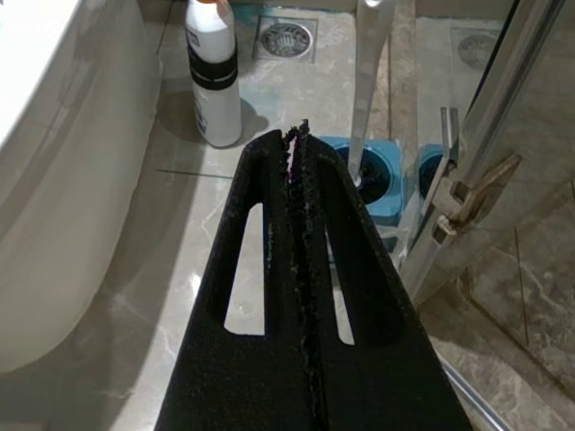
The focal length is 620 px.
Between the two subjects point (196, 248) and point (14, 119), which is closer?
point (14, 119)

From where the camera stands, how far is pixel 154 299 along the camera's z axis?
0.795 metres

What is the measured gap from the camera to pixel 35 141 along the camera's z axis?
0.471m

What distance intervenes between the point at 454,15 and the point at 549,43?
0.713m

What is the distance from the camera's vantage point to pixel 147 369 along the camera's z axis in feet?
2.459

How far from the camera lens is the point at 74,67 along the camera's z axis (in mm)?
500

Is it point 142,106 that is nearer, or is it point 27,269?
point 27,269

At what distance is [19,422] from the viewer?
2.340 feet

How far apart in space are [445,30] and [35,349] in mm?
760

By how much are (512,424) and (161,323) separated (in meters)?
0.417

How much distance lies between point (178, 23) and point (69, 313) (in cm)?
55.6

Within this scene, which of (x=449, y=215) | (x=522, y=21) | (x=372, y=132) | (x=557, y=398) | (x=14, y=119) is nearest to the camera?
(x=522, y=21)

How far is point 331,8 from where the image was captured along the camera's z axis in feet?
3.502

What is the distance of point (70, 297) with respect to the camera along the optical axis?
0.726 meters

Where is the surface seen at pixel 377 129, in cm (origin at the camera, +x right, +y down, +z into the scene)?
(12.3, -12.3, 88.2)

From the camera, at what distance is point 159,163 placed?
2.954 feet

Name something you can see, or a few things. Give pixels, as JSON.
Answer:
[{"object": "glass shower door", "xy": [532, 29]}]

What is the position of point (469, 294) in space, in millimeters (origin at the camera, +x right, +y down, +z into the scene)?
(219, 96, 785)
